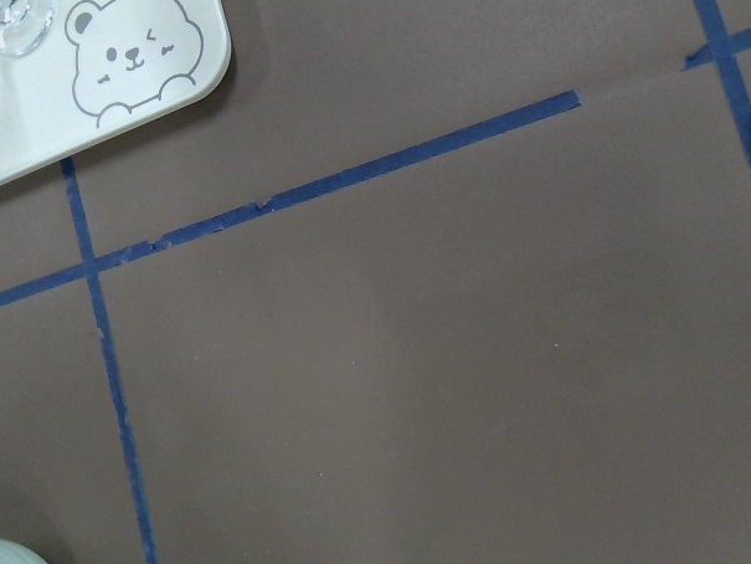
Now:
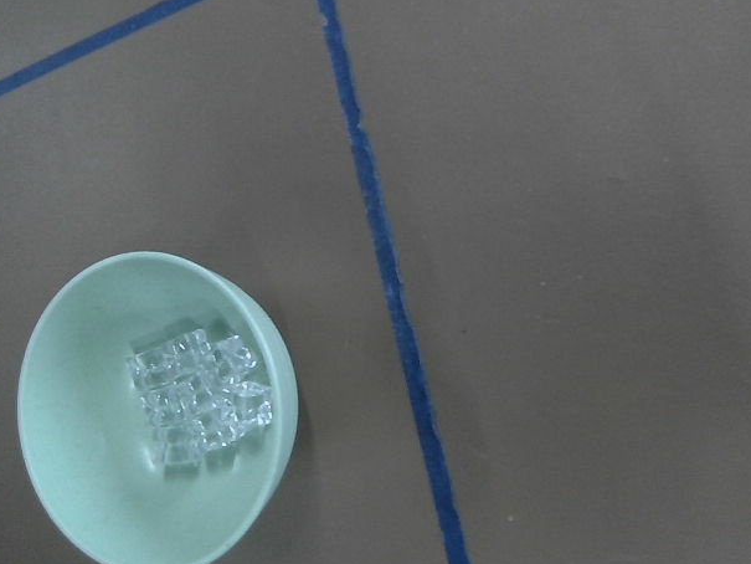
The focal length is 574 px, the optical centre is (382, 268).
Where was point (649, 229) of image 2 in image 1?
[311, 524]
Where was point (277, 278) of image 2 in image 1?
[70, 529]
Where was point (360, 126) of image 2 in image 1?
[125, 420]
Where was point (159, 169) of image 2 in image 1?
out of view
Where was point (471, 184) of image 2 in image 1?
[199, 475]
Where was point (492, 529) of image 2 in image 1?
out of view
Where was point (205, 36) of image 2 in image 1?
[17, 331]
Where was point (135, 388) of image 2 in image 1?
out of view
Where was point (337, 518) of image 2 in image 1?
out of view
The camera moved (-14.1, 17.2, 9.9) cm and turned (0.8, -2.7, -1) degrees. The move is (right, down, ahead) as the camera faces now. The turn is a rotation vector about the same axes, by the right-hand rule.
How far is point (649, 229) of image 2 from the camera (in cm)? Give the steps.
In image 1: (311, 524)
Lens distortion: small
Corrected for the turn = (311, 524) rotated by (-0.8, 2.7, 1) degrees = (333, 531)
Disparity in x = 333 - 649 = -316 px
Pixels from centre = 333 - 382 = -49 px
Depth = (focal length × move right - pixels from centre × move ahead) / disparity = (574 × (-14.1) - (-49) × 9.9) / (-316) = (-8093.4 - (-485.1)) / (-316) = -7608.3 / (-316) = 24.1 cm
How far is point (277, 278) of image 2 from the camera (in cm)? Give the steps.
In image 1: (70, 529)
Lens distortion: small
Corrected for the turn = (70, 529) rotated by (-0.8, 2.7, 1) degrees = (98, 527)
Disparity in y = 527 - 278 = 249 px
Pixels from centre = 527 - 268 = 259 px
Depth = (focal length × move down - pixels from centre × move ahead) / disparity = (574 × 17.2 - 259 × 9.9) / 249 = (9872.8 - 2564.1) / 249 = 7308.7 / 249 = 29.4 cm
